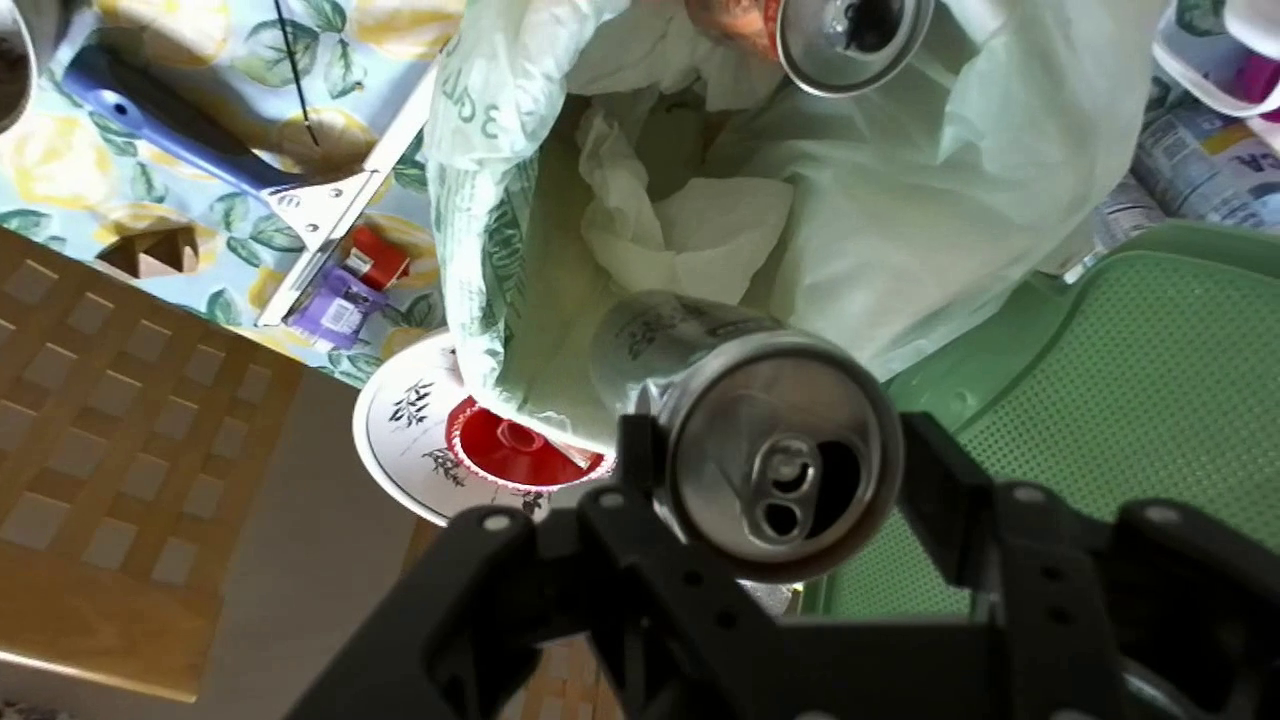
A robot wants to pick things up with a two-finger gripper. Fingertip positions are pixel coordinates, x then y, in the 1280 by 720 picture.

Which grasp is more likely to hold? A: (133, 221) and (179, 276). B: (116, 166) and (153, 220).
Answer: A

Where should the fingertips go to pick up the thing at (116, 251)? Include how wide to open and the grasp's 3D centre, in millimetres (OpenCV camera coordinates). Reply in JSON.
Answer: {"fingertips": [[131, 212], [194, 281]], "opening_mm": 66, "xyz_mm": [-354, -86, 539]}

